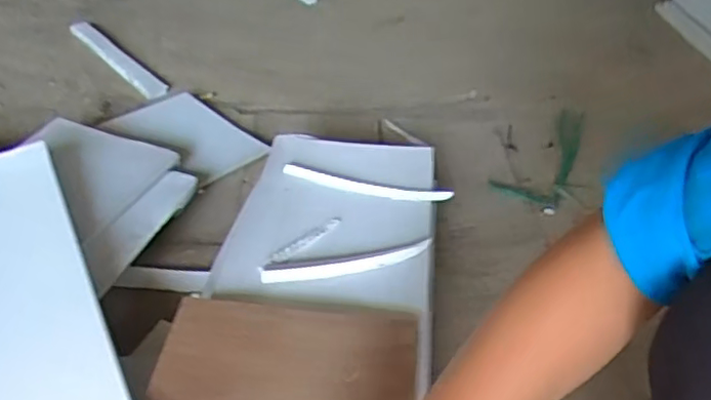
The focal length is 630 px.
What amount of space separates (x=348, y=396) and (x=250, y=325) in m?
0.114

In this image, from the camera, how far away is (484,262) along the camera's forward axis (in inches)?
32.07

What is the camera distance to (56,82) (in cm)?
106.8

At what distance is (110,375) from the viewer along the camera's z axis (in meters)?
0.530

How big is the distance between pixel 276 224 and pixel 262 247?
0.034 metres

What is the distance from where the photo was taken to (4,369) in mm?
545

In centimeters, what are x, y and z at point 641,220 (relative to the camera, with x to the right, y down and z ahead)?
(13.4, 0.9, 29.6)

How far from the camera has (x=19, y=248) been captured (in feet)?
2.092

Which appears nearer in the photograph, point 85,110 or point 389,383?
point 389,383

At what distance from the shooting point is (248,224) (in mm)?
719

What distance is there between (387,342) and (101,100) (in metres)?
0.686

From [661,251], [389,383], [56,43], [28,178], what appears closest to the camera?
[661,251]

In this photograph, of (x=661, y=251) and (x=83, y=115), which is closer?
(x=661, y=251)

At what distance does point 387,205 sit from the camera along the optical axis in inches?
30.10

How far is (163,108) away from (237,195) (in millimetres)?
222

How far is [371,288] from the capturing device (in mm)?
670

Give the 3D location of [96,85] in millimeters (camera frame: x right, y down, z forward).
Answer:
(-431, -191, 1057)

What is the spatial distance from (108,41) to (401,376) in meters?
0.867

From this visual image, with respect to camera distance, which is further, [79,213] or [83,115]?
[83,115]

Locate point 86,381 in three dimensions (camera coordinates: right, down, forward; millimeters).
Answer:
(-220, 148, 525)

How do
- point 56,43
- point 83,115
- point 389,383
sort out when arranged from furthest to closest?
point 56,43 → point 83,115 → point 389,383

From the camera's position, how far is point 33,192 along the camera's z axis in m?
0.710

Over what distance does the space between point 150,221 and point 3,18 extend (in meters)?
0.724
